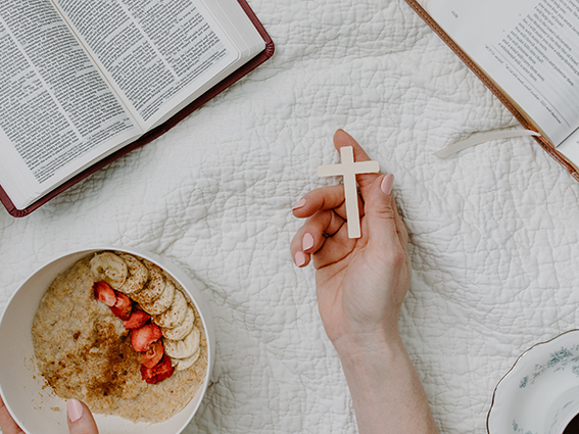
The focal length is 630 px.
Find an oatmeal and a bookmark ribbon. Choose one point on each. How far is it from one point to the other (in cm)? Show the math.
Oatmeal: at (121, 338), depth ≈ 47.2 cm
Bookmark ribbon: at (484, 139), depth ≈ 48.3 cm
Difference across the image ≈ 31.2 cm
Depth difference = 48.3 - 47.2 = 1.1 cm
Total distance = √(difference across the image² + depth difference²) = √(31.2² + 1.1²) = 31.2 cm
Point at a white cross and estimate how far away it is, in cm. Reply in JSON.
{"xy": [349, 184], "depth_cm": 44.0}
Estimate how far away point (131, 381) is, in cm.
47.4
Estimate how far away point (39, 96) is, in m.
0.455
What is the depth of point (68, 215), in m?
0.503
